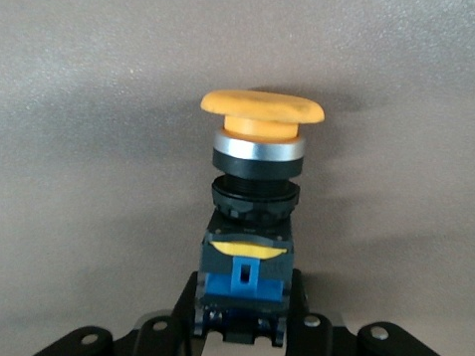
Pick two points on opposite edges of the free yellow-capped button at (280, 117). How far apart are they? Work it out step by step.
Actual span: about 3.3 cm
Opposite edges: (211, 112), (322, 120)
Span in pixels = sqrt((322 - 211)^2 + (120 - 112)^2) = 111 px
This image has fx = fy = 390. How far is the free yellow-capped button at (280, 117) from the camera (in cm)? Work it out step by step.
Distance = focal length * actual span / span in pixels = 390 * 3.3 / 111 = 11.6 cm
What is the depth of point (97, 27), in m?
0.143
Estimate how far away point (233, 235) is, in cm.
11.5
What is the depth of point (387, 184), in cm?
14.3
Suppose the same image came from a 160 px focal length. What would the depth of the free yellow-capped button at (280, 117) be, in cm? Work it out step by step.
Distance = focal length * actual span / span in pixels = 160 * 3.3 / 111 = 4.8 cm
